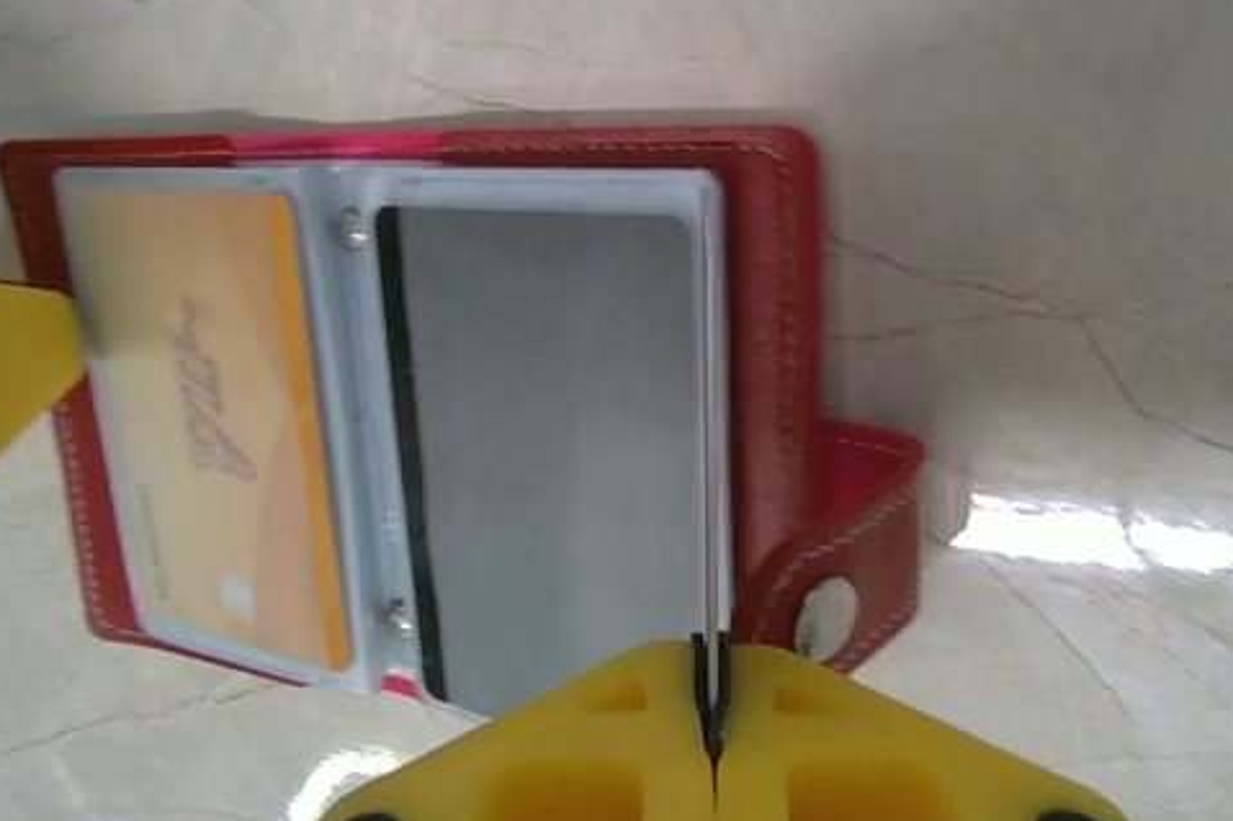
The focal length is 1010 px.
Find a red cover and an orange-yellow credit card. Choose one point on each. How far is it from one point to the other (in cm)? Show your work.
Red cover: pixel (822, 487), depth ≈ 14.3 cm
Orange-yellow credit card: pixel (186, 274), depth ≈ 17.2 cm
Offset in the image plane ≈ 11.0 cm
Depth offset = 17.2 - 14.3 = 2.9 cm
Straight-line distance = √(offset in the image plane² + depth offset²) = √(11.0² + 2.9²) = 11.4 cm
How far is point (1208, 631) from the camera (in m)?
0.131
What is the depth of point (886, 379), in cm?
14.0
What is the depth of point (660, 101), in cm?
14.3
